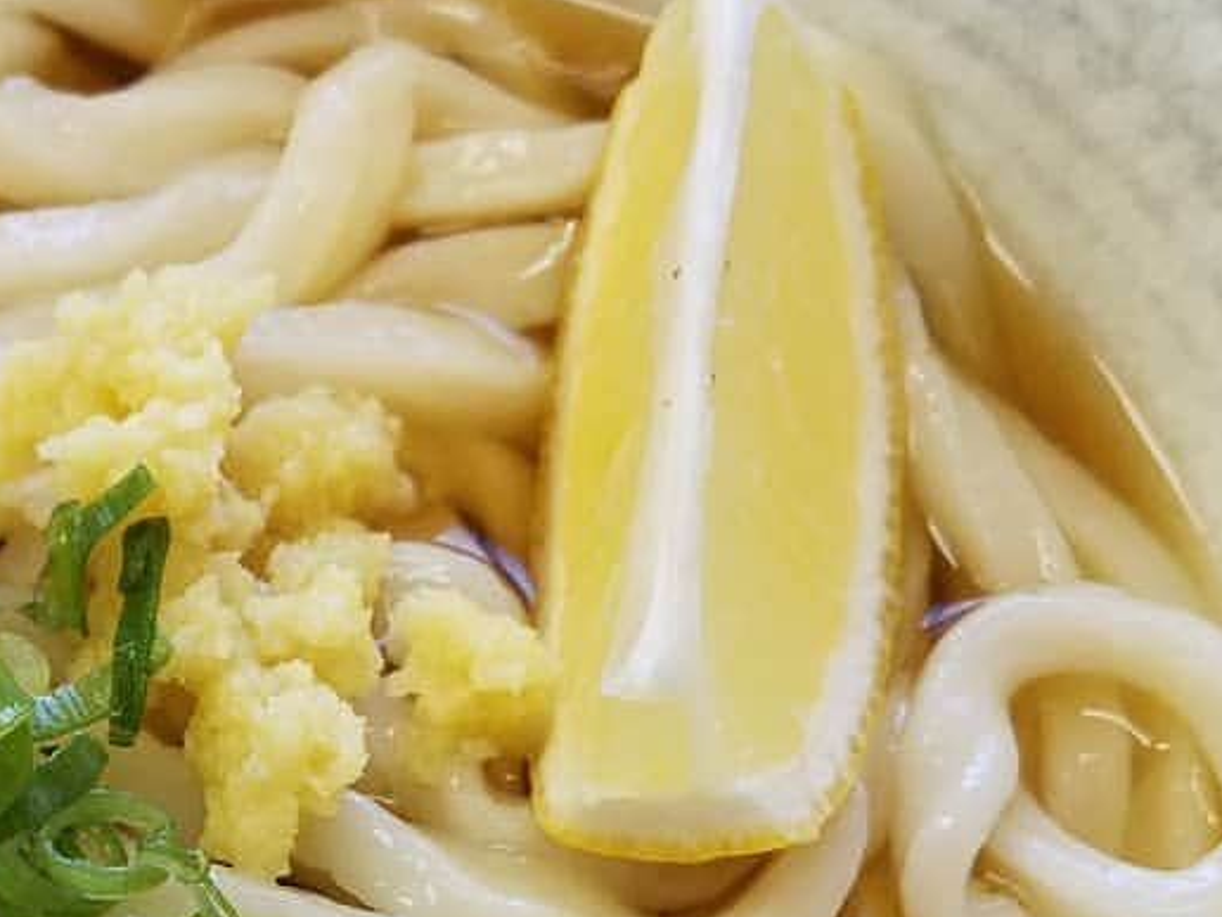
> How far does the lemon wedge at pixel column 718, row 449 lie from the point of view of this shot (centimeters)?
About 23.5 cm from the camera.
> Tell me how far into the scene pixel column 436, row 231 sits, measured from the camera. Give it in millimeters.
268 mm or so.
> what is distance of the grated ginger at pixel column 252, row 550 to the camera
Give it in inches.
Somewhere near 9.6 in.
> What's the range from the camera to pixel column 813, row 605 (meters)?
That's 0.238 m.
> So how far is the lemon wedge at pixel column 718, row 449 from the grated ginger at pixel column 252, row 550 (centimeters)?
approx 3.2 cm
